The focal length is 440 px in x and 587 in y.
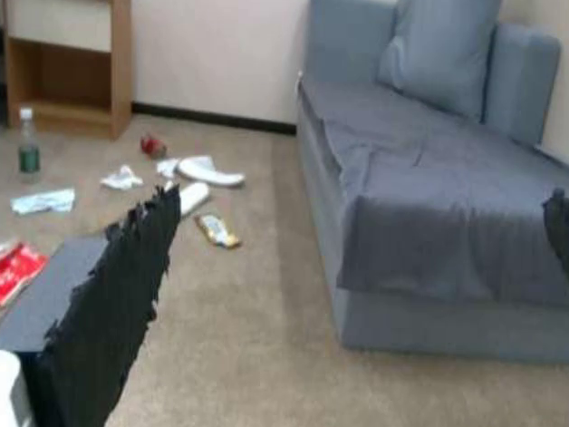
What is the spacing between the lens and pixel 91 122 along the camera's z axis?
1894mm

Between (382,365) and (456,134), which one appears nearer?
(382,365)

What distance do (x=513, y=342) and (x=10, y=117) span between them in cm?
190.7

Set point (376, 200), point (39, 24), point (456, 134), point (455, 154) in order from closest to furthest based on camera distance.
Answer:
point (376, 200), point (455, 154), point (456, 134), point (39, 24)

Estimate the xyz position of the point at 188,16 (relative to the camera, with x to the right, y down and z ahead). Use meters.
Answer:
(-0.462, -0.717, 2.173)

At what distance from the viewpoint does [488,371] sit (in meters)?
0.988

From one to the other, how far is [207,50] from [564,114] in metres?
1.602

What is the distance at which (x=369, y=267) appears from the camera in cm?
87.0

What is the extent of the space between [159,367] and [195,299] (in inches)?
8.25

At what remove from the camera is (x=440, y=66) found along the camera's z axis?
1.677m

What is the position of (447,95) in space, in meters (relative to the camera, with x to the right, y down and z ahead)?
(0.635, -0.345, 1.660)

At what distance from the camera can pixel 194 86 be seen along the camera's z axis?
226.3 centimetres

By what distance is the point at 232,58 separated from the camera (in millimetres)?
2240

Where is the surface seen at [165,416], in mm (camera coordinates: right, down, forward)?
(-207, 267, 797)

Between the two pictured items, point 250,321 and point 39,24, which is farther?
point 39,24

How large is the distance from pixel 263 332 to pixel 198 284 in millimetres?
219

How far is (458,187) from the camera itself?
93.7cm

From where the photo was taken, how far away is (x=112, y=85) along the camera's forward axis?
1.871 meters

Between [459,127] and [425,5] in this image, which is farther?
[425,5]

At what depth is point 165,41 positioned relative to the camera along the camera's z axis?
2.195m

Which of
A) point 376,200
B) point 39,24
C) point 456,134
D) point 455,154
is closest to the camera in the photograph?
point 376,200

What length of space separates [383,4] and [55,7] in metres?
1.395

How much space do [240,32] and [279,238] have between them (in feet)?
3.663
